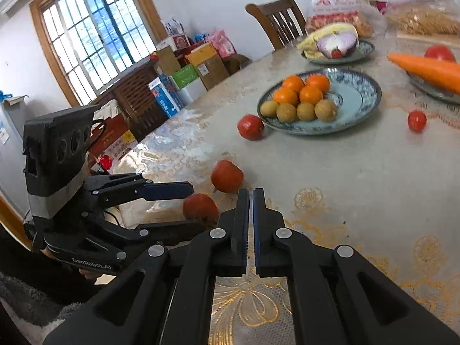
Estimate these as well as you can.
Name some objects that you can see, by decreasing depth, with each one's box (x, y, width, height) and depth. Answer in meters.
cardboard box: [187, 44, 42, 46]; 1.720 m
cardboard box: [156, 46, 25, 30]; 1.574 m
blue patterned plate: [302, 39, 73, 27]; 0.359 m
orange fruit: [282, 75, 23, 19]; 0.270 m
orange fruit: [306, 74, 24, 19]; 0.253 m
orange fruit: [273, 87, 25, 19]; 0.253 m
round brown fruit: [260, 100, 19, 18]; 0.247 m
blue patterned plate: [257, 67, 124, 69]; 0.241 m
red tomato: [237, 114, 27, 27]; 0.237 m
orange fruit: [299, 86, 24, 19]; 0.234 m
round brown fruit: [276, 104, 21, 18]; 0.232 m
round brown fruit: [297, 103, 19, 19]; 0.225 m
round brown fruit: [314, 99, 24, 23]; 0.208 m
red tomato: [407, 110, 20, 22]; 0.151 m

